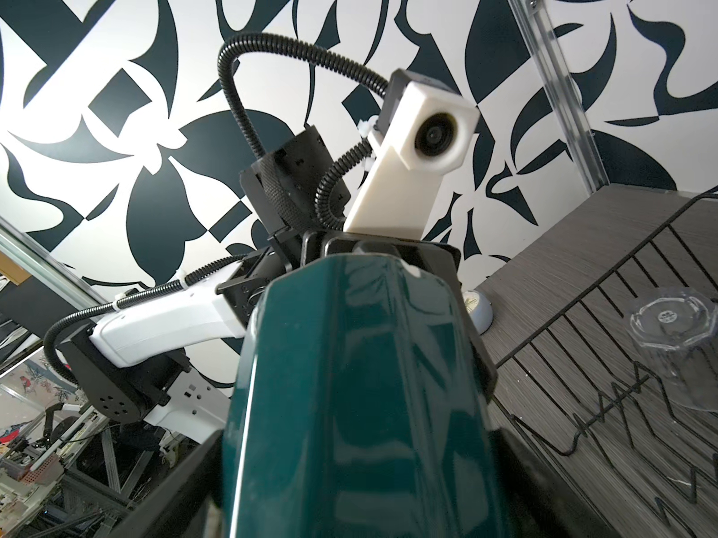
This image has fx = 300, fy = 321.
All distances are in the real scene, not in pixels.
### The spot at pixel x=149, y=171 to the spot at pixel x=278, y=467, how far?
I get 70.2 centimetres.

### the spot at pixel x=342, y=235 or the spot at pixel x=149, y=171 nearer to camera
The spot at pixel x=342, y=235 is in front.

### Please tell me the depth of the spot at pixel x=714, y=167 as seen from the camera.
About 46.9 centimetres from the camera.

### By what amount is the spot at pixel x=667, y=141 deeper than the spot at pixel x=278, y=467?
44.9 centimetres behind.

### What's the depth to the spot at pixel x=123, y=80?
I'd say 54.3 centimetres.

